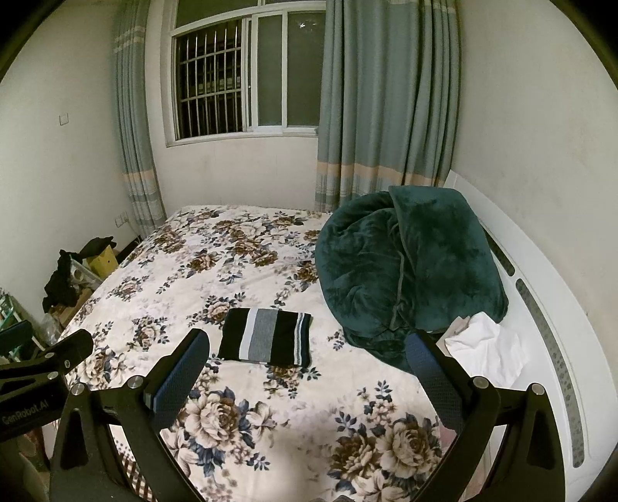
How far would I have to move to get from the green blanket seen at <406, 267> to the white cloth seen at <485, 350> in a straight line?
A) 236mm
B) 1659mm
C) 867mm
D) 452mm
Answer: D
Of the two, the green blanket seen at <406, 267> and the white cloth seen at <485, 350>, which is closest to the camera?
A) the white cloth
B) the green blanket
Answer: A
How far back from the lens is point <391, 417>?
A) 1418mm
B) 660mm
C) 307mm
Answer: B
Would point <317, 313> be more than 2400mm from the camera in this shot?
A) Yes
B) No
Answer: B
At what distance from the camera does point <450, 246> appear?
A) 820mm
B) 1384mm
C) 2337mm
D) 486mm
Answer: A
